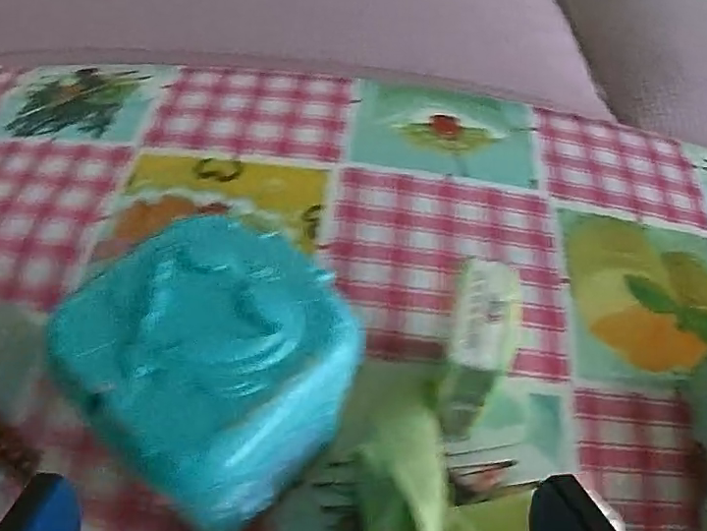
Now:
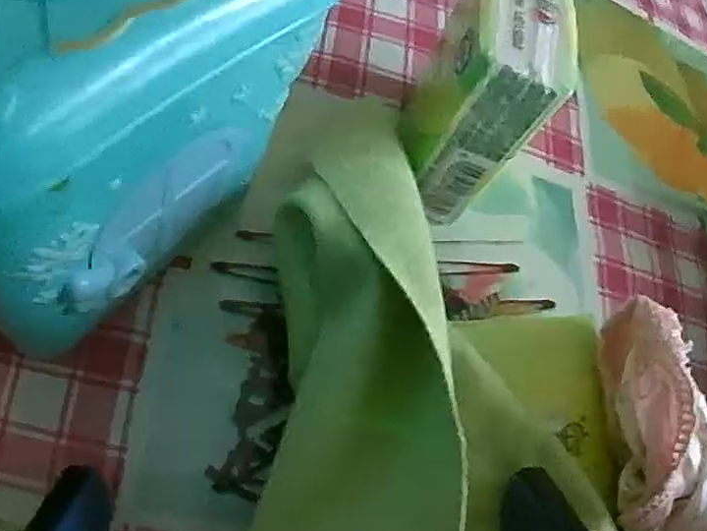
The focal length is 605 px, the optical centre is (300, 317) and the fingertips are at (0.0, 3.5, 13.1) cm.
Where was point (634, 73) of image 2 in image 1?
[619, 279]
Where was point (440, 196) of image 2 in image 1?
[454, 425]
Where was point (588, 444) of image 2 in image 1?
out of view
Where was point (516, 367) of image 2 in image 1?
out of view
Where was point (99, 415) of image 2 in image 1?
out of view
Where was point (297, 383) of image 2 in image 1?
out of view
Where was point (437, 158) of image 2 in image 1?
[442, 409]
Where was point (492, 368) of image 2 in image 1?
out of view
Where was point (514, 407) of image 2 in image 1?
out of view
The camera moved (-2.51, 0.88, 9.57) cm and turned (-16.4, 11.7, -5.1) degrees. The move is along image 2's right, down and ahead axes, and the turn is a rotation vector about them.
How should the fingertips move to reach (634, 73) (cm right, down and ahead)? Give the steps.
Match in image 1: (619, 279)
Lens distortion: too large to triangulate
Depth ≈ 21.1 cm
Right of the camera ≈ 14.1 cm
Down from the camera ≈ -10.3 cm
From the fingertips = (right, down, depth) - fingertips = (14.1, -10.3, 21.1) - (0.0, 3.5, 13.1) = (14.1, -13.8, 8.0) cm
Between the fingers? no
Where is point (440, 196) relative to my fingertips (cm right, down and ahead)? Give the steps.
Match in image 1: (454, 425)
Lens distortion: small
With the camera's turn undone = (454, 425) rotated by (16.4, -11.7, 5.1) degrees = (323, 257)
Parallax in x = 323 - 440 = -117 px
Pixels from centre = 323 - 300 = 23 px
Depth = (focal length * move right - pixels from centre * move ahead) / parallax = (605 * (-2.51) - 23 * 9.57) / (-117) = (-1518.55 - 220.11) / (-117) = -1738.66 / (-117) = 14.9 cm
Right of the camera ≈ 3.6 cm
Down from the camera ≈ -3.1 cm
From the fingertips = (right, down, depth) - fingertips = (3.6, -3.1, 14.9) - (0.0, 3.5, 13.1) = (3.6, -6.6, 1.8) cm
Between the fingers? no
